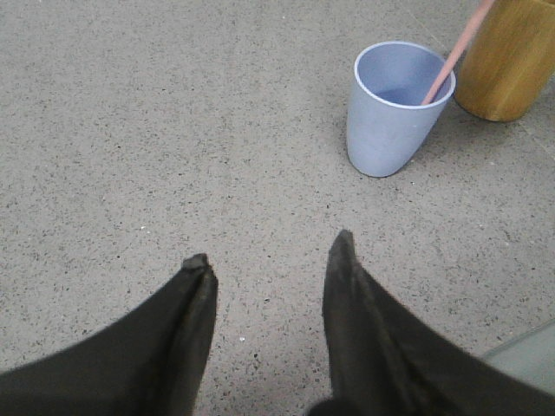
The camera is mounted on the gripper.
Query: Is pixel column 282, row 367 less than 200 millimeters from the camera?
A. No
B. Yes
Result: A. No
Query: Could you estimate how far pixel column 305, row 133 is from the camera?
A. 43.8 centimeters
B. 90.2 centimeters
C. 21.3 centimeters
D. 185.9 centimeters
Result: A. 43.8 centimeters
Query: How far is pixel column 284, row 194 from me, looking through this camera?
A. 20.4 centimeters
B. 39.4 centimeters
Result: B. 39.4 centimeters
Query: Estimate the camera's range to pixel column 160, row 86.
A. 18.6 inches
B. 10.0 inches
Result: A. 18.6 inches
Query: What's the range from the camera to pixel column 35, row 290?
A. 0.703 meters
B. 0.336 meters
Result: B. 0.336 meters
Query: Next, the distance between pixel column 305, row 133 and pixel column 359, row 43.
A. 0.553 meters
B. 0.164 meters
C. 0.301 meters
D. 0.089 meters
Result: B. 0.164 meters
